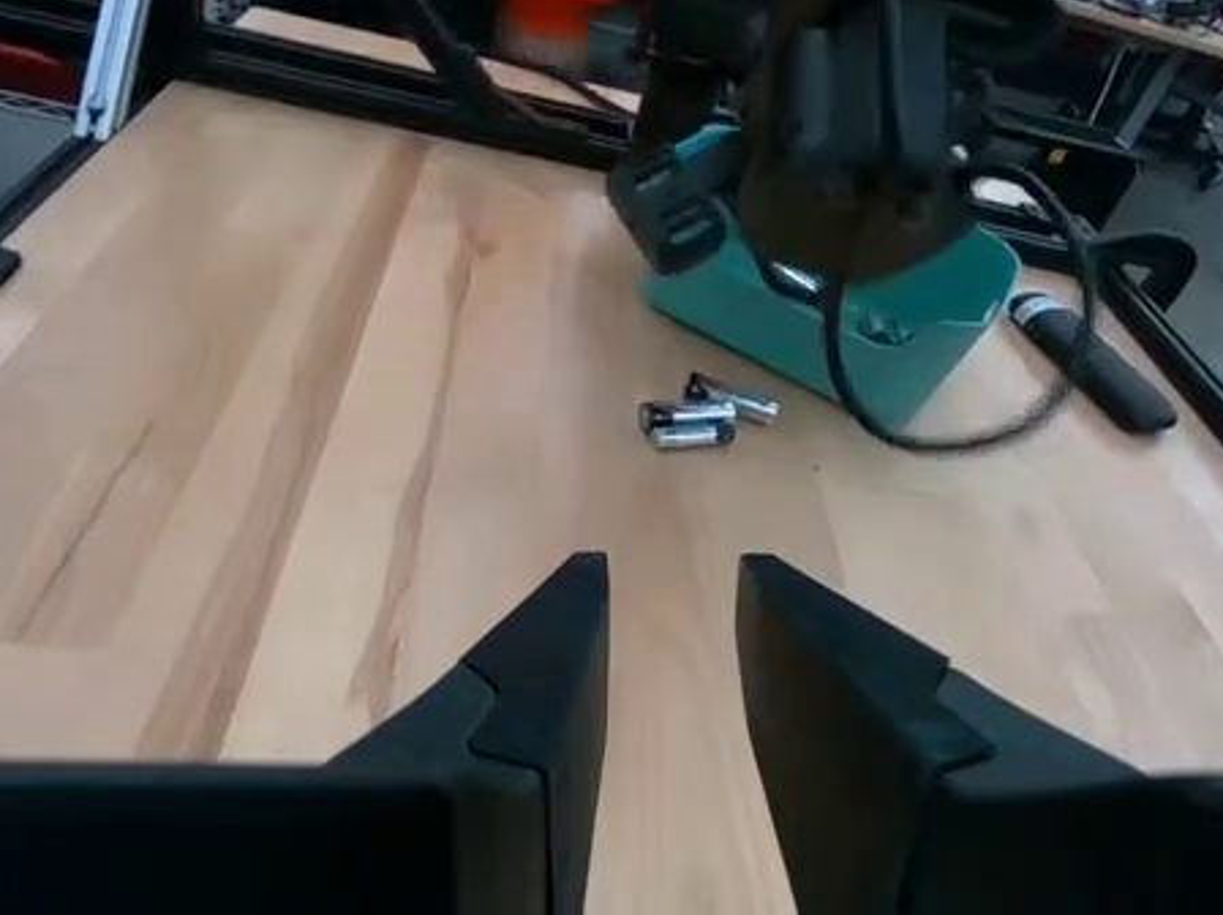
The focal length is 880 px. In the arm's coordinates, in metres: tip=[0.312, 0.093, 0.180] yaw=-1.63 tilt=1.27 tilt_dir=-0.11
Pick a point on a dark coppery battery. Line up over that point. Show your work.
Dark coppery battery: at (755, 407)
Where the gripper would land: below the picture
Offset right in the picture ≈ 0.106 m
Offset up in the picture ≈ 0.299 m
Picture right, in the arm's axes = (cos(yaw), sin(yaw)) = (cos(-1.63), sin(-1.63)) = (-0.059, -0.998)
Picture up, in the arm's axes = (-sin(yaw), cos(yaw)) = (0.998, -0.059)
Move = offset right × picture right + offset up × picture up = 0.106 × (-0.059, -0.998) + 0.299 × (0.998, -0.059) = (0.292, -0.123) m
New position = tip + move = (0.312, 0.093) + (0.292, -0.123) = (0.604, -0.030) m
Distance to move = √(0.292² + (-0.123)²) = 0.317 m
Lined up to begin with (within 0.02 m)? 0.317 ≥ 0.02, so no
